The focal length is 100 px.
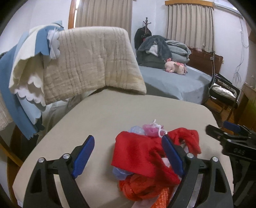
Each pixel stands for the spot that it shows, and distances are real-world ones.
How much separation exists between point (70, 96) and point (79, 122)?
141 mm

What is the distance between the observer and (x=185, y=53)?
1.079 meters

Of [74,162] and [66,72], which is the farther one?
[66,72]

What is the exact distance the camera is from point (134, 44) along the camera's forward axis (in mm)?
2399

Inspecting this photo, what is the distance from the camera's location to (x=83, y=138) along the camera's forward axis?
8.98 inches

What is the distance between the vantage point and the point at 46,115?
98.6cm

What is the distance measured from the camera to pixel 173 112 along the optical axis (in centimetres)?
33.0

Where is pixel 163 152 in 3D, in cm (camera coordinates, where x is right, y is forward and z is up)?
(5.6, 13.5, -6.8)

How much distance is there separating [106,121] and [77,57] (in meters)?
0.250

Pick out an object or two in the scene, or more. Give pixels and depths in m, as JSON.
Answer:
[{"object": "red plastic bag", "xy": [141, 187], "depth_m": 0.095}, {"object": "beige table", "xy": [99, 115], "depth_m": 0.305}, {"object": "pink plush toy", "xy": [176, 67], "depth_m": 1.054}, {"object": "beige quilt", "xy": [89, 61], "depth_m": 0.316}, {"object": "bed", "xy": [176, 81], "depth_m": 0.764}]

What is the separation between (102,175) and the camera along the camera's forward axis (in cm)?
15.6

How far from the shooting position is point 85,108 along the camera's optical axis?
1.091 feet

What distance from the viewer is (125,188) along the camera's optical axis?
4.35 inches

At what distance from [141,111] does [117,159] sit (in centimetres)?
23.3

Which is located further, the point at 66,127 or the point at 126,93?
the point at 126,93

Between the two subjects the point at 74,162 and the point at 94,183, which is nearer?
the point at 74,162

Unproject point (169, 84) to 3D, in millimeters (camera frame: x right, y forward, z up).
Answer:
(320, 689, 192)

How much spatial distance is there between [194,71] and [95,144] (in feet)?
6.956
